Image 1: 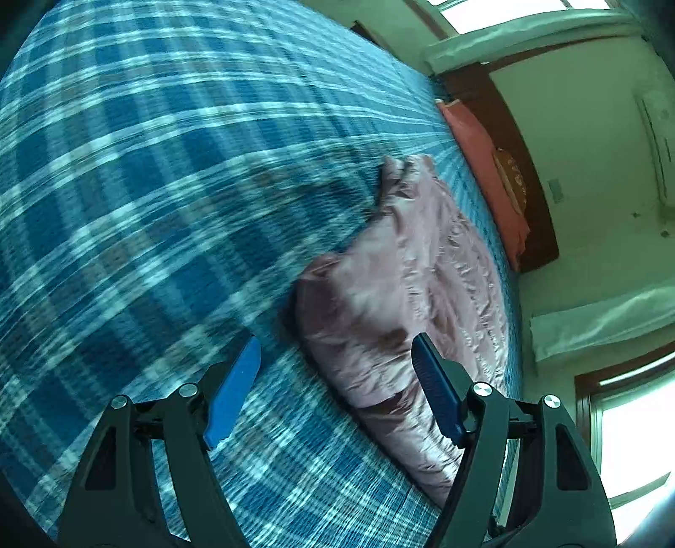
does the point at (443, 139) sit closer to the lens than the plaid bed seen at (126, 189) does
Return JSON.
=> {"answer": false}
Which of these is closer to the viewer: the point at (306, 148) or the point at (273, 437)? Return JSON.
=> {"answer": "point at (273, 437)"}
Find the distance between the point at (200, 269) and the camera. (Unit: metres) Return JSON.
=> {"answer_m": 0.114}
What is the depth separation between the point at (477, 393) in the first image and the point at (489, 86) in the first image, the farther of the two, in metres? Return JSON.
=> {"answer_m": 1.166}
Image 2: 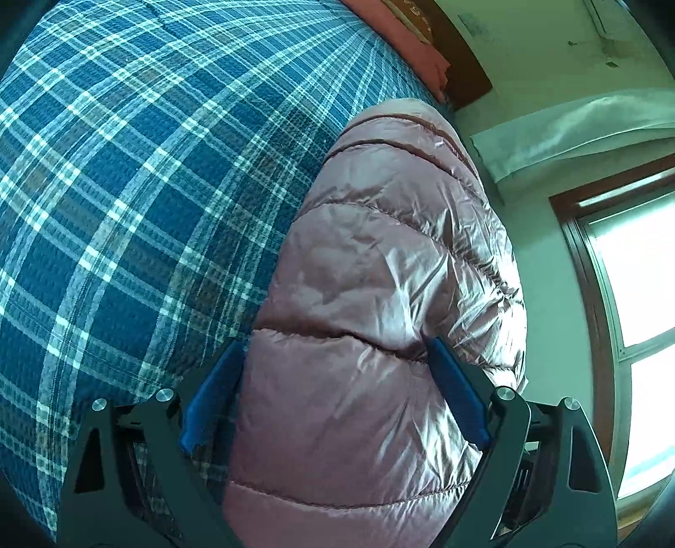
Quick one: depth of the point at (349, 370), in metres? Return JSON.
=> {"answer_m": 0.082}
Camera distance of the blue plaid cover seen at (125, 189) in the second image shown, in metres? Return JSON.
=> {"answer_m": 0.079}
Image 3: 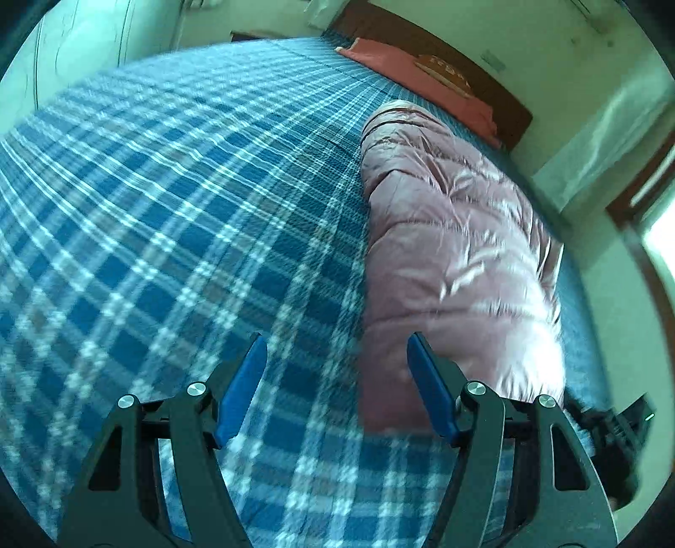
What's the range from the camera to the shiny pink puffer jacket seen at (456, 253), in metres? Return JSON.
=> {"answer_m": 0.149}
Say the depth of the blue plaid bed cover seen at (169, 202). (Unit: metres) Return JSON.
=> {"answer_m": 0.161}
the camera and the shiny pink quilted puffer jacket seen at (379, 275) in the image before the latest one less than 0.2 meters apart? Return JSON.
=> {"answer": true}
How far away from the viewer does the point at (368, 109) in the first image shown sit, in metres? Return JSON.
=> {"answer_m": 0.317}
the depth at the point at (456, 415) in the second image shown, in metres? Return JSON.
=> {"answer_m": 0.080}
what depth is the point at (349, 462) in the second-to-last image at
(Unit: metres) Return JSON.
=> {"answer_m": 0.068}
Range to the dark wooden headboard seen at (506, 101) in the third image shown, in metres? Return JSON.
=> {"answer_m": 1.287}
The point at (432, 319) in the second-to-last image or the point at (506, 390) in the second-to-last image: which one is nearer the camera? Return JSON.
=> {"answer": "point at (506, 390) in the second-to-last image"}
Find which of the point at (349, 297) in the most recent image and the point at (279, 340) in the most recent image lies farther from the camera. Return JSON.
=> {"answer": "point at (349, 297) in the most recent image"}
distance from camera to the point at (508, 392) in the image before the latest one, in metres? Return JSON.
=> {"answer_m": 0.067}
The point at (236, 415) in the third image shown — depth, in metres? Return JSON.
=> {"answer_m": 0.074}
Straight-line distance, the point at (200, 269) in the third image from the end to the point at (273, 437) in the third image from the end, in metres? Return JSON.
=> {"answer_m": 0.095}
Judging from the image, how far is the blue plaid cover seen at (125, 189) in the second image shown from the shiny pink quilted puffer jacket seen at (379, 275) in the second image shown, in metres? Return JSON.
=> {"answer_m": 0.112}
